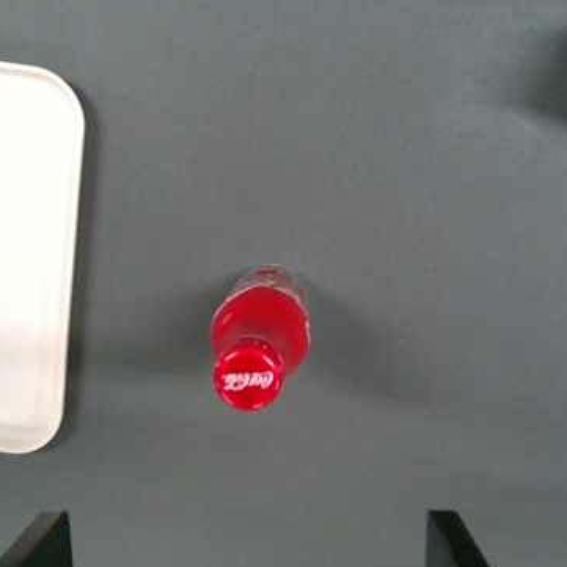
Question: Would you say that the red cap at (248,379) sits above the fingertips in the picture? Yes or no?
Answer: yes

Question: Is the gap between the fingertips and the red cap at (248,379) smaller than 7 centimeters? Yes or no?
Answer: no

